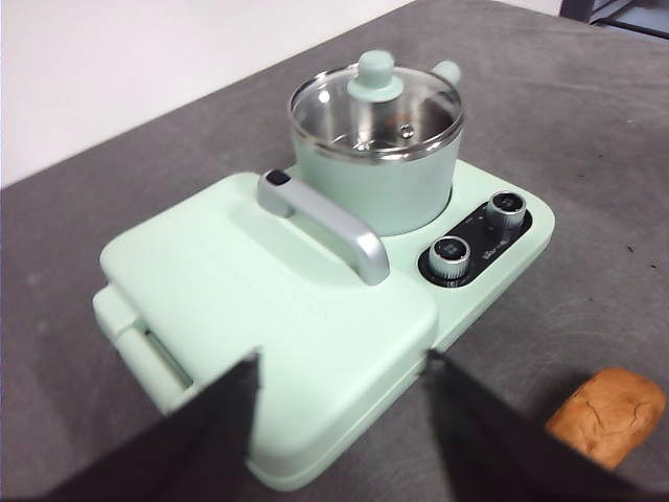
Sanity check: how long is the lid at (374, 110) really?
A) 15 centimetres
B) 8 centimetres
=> A
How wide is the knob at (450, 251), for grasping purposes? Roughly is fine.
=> 3 centimetres
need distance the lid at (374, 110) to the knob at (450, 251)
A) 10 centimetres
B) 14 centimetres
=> B
